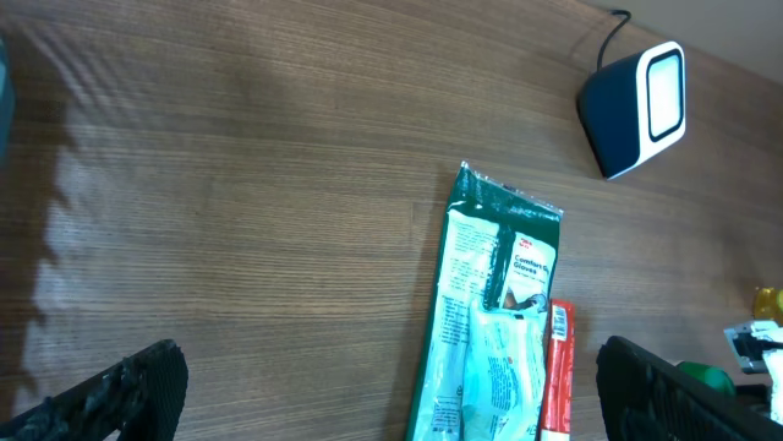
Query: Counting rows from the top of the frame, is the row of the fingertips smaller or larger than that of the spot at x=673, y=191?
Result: larger
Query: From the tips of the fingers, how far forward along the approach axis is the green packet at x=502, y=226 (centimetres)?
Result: 26.2 cm
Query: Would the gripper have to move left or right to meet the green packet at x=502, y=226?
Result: right
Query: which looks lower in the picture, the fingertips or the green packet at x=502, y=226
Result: the fingertips
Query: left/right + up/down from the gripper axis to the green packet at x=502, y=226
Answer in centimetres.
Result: 10.2 cm right, then 9.5 cm down
